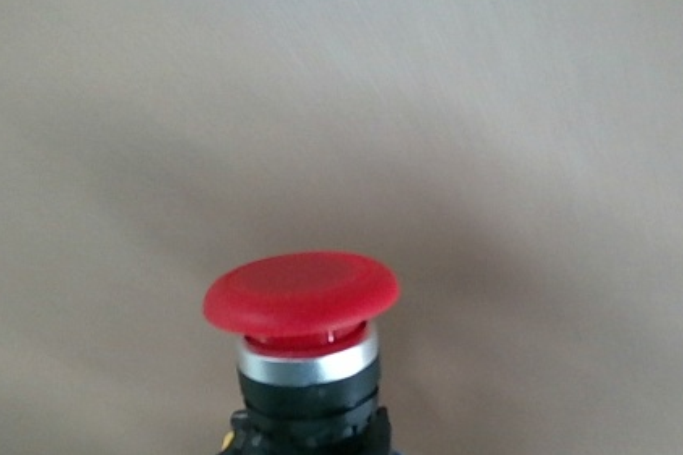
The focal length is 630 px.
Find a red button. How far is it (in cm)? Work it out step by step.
Location: (303, 292)
Endpoints: (204, 298), (397, 298)
Size in pixels = 397 - 204 = 193 px
True size: about 4.1 cm
Depth = focal length * true size / size in pixels = 630 * 4.1 / 193 = 13.4 cm
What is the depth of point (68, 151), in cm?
19.1
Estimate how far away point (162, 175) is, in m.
0.191
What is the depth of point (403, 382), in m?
0.201
